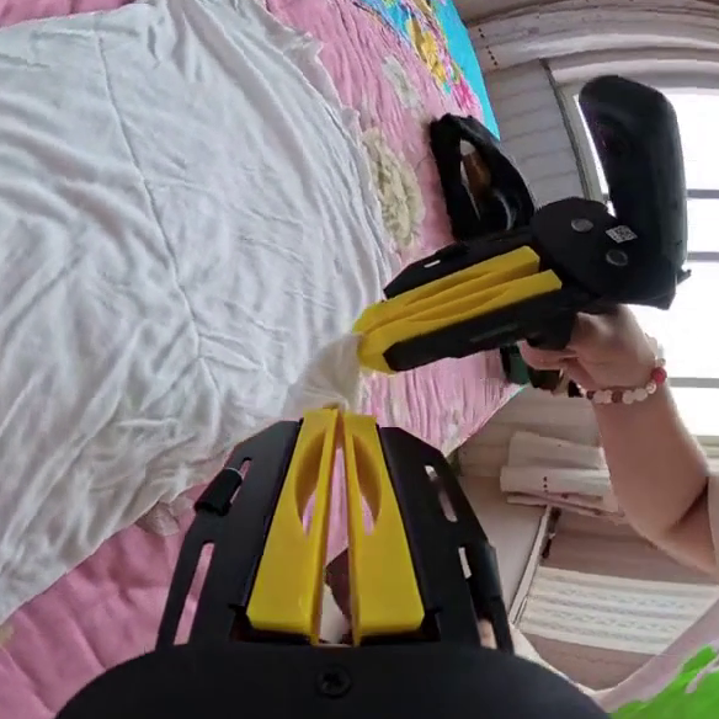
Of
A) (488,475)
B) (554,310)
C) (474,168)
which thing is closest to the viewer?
(554,310)

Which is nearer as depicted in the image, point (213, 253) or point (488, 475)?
point (213, 253)

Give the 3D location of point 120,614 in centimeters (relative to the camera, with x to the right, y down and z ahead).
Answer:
(-16.8, 17.2, 16.0)

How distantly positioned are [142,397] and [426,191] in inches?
23.14

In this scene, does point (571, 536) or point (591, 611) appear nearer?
point (591, 611)

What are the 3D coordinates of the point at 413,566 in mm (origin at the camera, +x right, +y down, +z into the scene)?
(12, 44, 65)

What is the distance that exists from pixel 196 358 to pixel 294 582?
19.9 centimetres

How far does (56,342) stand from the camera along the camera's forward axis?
15.0 centimetres

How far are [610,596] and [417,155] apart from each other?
1705 millimetres

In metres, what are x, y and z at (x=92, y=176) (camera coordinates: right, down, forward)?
(-0.172, -0.128, 0.171)

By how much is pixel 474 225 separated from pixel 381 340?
65.6 cm

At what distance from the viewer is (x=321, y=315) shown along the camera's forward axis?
1.137 feet

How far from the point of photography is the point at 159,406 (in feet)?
0.659

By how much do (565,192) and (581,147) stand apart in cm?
30.9

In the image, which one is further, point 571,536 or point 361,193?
point 571,536

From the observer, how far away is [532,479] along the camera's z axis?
170.6 centimetres

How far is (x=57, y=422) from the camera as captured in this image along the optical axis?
0.145 m

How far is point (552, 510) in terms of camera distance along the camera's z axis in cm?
163.3

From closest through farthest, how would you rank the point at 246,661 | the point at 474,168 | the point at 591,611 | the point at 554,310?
1. the point at 246,661
2. the point at 554,310
3. the point at 474,168
4. the point at 591,611

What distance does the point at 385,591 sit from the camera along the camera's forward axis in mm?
60

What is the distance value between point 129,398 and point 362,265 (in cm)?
30.1

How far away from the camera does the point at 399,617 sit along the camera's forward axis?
0.054 metres

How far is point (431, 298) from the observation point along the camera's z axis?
144 mm
